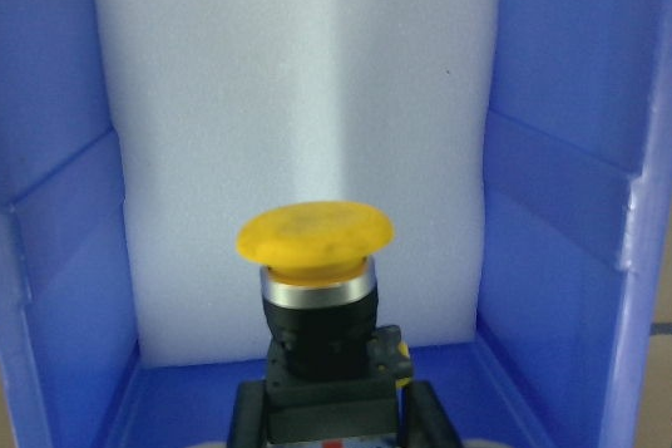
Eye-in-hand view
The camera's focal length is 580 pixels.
> Okay, and how long is the rounded yellow cap? Roughly is fine.
Looks like 40 millimeters.
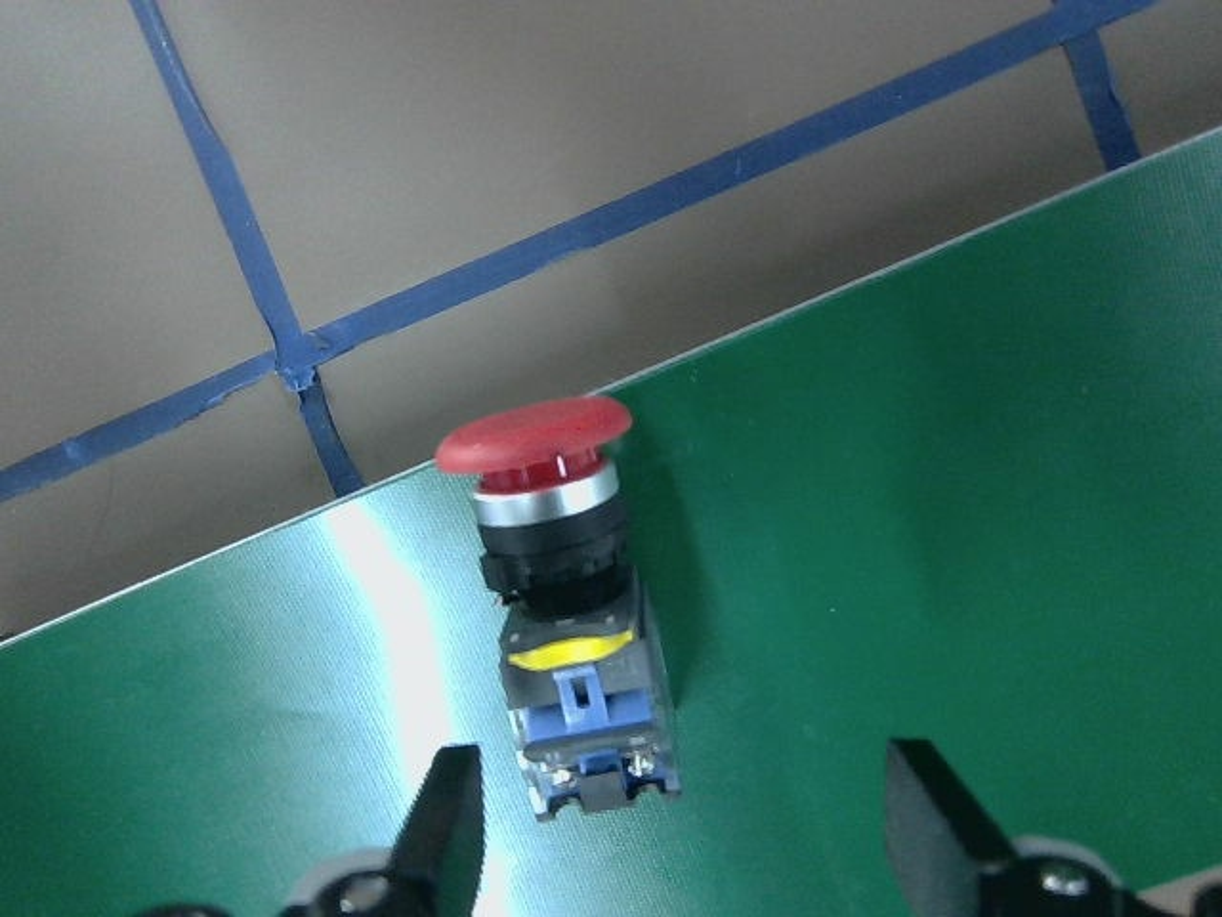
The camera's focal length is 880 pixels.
> Okay, and how long is the red-capped button? Roughly is fine.
Looks like 40 millimeters.
